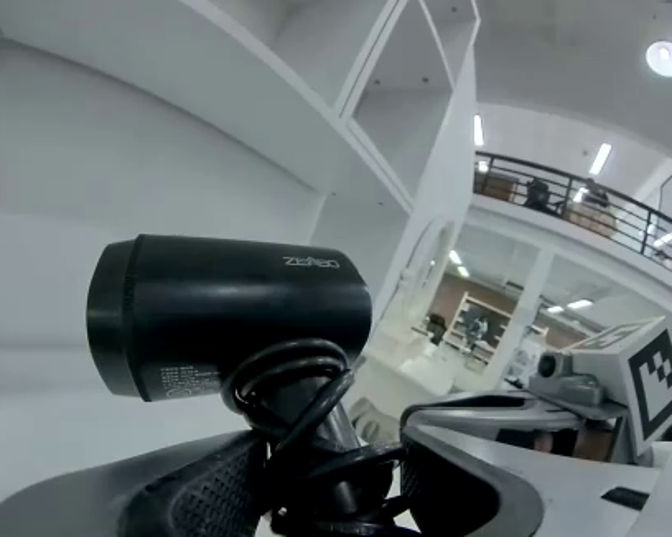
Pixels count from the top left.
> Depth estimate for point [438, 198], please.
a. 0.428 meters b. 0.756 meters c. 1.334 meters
c
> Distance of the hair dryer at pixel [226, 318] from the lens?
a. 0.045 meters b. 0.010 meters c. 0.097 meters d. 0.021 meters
c
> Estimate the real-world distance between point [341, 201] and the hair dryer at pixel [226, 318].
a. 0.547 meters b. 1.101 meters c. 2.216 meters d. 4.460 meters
a
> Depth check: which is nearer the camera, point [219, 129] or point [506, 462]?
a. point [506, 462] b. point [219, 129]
a
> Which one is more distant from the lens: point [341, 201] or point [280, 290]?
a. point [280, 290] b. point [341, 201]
b
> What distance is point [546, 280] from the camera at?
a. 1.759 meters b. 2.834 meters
b
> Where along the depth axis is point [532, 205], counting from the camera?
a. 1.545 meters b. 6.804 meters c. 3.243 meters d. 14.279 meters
c
